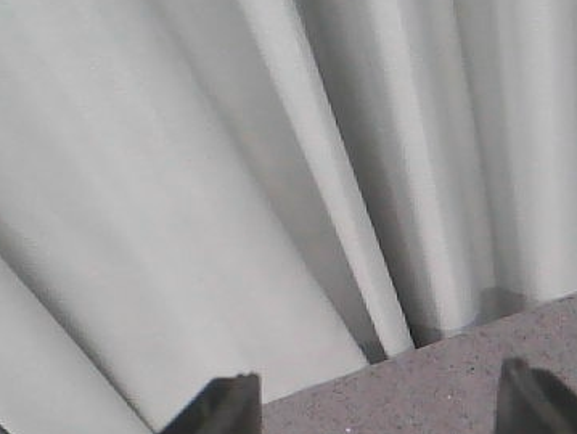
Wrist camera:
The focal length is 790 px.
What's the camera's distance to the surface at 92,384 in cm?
63.4
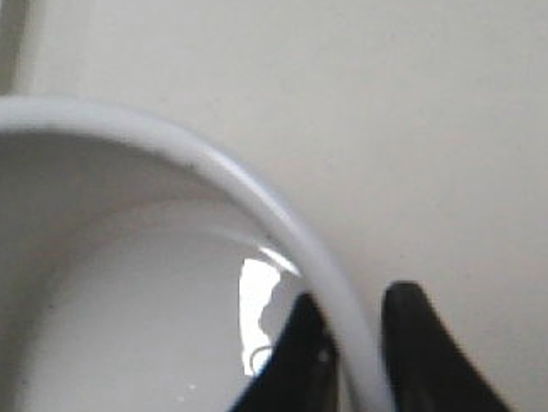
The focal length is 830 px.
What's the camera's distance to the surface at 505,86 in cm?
21.0
